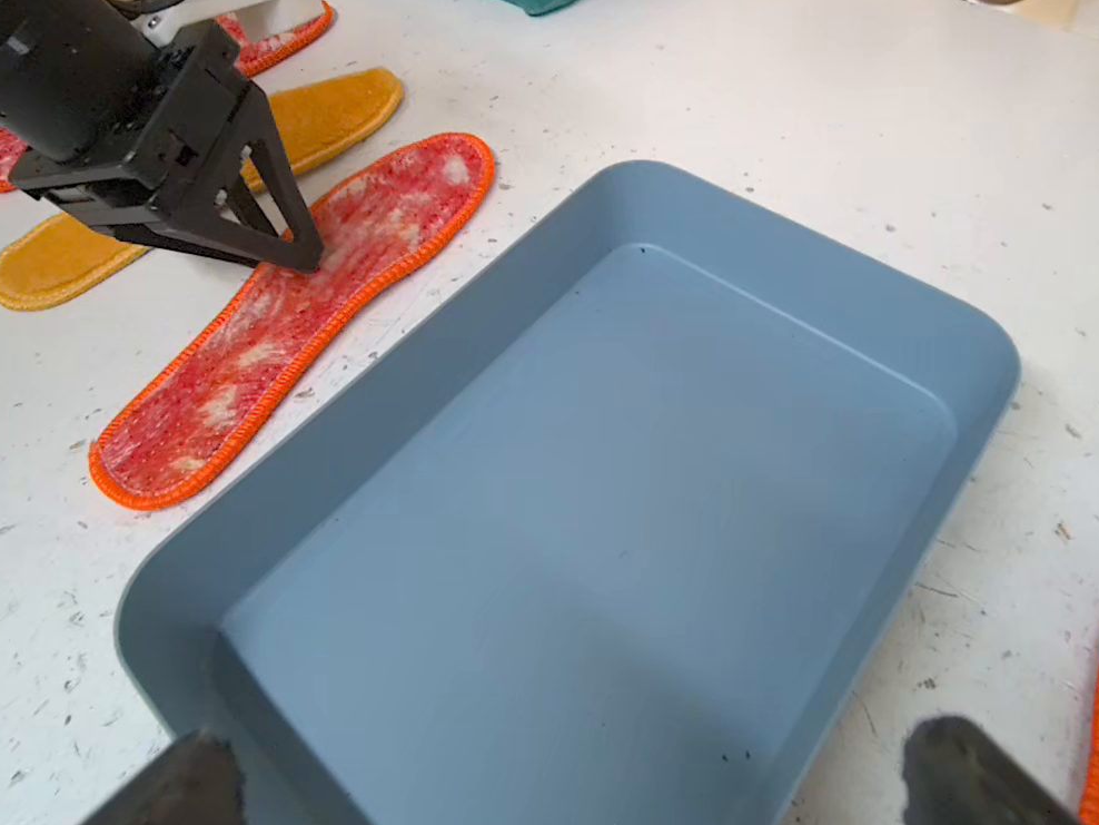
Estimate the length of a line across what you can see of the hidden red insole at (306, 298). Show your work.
Actual span ~ 24.9 cm
Edges: (111, 497), (468, 135)
Span in the image = sqrt((468 - 111)**2 + (497 - 135)**2) = 508 px
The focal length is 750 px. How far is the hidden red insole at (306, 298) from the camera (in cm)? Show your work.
Depth = focal length * actual span / span in the image = 750 * 24.9 / 508 = 36.8 cm
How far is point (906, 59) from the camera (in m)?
0.466
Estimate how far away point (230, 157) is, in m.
0.312
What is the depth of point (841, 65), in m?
0.467
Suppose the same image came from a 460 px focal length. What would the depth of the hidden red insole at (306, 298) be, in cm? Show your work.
Depth = focal length * actual span / span in the image = 460 * 24.9 / 508 = 22.5 cm
